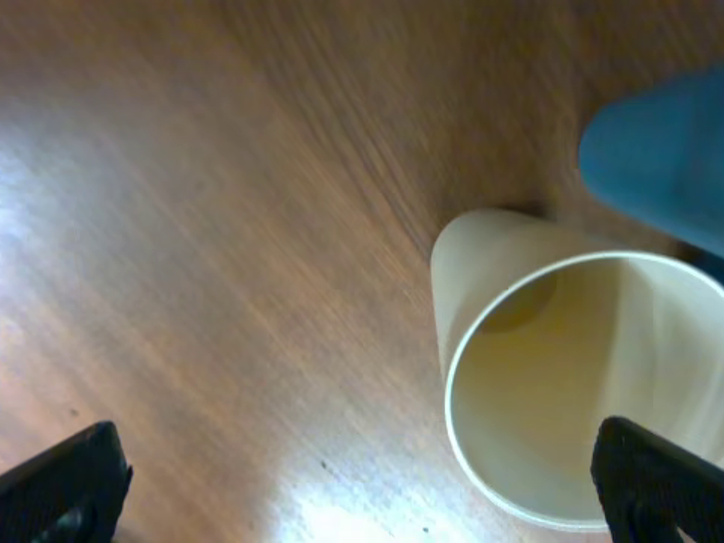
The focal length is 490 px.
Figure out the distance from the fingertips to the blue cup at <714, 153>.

147 mm.

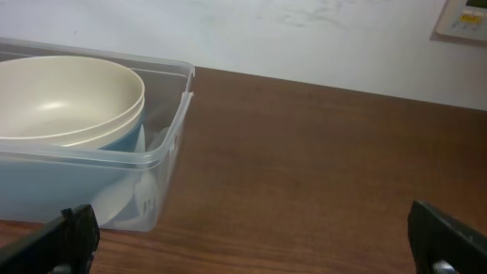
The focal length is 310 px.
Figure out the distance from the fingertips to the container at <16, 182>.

224 mm.

